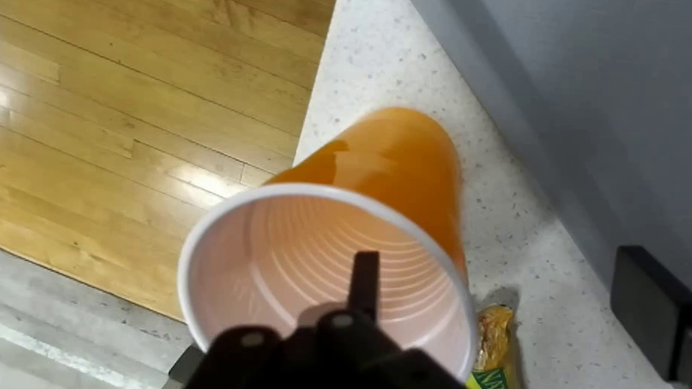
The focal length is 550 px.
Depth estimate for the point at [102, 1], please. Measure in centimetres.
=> about 123.9 cm
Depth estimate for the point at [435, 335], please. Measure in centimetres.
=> about 19.1 cm
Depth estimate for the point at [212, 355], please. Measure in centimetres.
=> about 10.8 cm
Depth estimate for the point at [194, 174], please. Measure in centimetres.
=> about 138.5 cm
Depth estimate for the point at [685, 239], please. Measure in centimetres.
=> about 23.9 cm
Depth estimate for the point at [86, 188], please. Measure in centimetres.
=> about 149.5 cm
